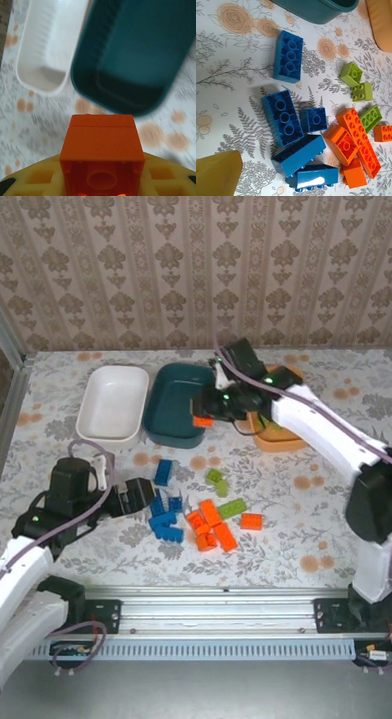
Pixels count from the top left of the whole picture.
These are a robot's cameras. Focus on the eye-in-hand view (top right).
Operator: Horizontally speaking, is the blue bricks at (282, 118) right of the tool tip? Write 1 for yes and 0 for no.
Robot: 0
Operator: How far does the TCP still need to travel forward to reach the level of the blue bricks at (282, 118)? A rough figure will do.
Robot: Around 10 cm to go.
